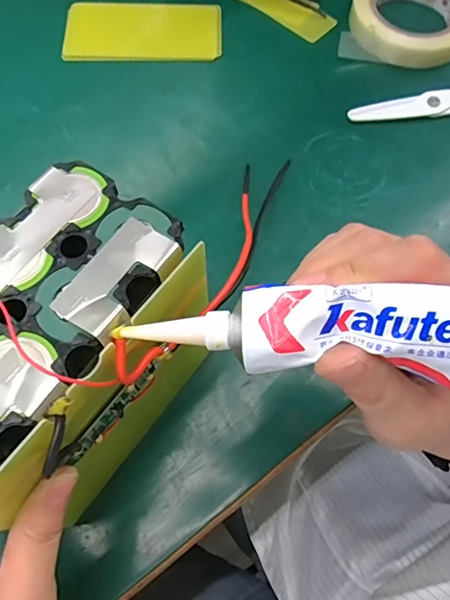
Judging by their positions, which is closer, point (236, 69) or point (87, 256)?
point (87, 256)

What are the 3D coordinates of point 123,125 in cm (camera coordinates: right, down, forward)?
(-8.3, -14.4, 40.0)

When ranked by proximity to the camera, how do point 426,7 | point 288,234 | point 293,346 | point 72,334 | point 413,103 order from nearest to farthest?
point 293,346
point 72,334
point 288,234
point 413,103
point 426,7

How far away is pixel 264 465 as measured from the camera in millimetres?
296

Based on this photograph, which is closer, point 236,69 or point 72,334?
point 72,334

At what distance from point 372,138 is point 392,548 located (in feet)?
1.058

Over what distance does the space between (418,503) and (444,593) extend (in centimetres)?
11.2

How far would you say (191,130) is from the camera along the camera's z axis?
402 mm

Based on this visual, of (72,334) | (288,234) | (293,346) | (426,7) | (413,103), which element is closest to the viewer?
(293,346)

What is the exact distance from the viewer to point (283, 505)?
41.0 cm

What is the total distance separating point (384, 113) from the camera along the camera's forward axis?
0.405 m

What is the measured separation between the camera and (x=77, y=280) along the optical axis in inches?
7.46

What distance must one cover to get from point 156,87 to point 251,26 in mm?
115

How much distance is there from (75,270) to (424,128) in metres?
0.337

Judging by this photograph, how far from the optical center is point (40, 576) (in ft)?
0.645

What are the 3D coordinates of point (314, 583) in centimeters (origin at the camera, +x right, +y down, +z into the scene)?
(6.8, 21.6, 36.4)

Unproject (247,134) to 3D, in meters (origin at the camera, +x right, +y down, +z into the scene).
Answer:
(0.019, -0.140, 0.404)

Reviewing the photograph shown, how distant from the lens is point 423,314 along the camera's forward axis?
0.145 metres

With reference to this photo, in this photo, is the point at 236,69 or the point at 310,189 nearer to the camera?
the point at 310,189

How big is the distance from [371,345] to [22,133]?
1.174 feet

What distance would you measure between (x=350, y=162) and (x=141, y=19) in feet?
0.788

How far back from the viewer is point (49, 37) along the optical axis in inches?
17.29

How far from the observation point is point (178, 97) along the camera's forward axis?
1.364 feet
